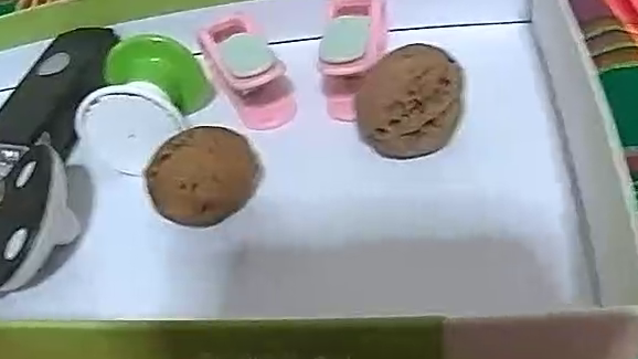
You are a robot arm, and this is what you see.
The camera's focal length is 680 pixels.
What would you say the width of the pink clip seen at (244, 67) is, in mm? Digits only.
19
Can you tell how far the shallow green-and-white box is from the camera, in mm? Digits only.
152
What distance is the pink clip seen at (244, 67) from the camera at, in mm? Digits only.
194
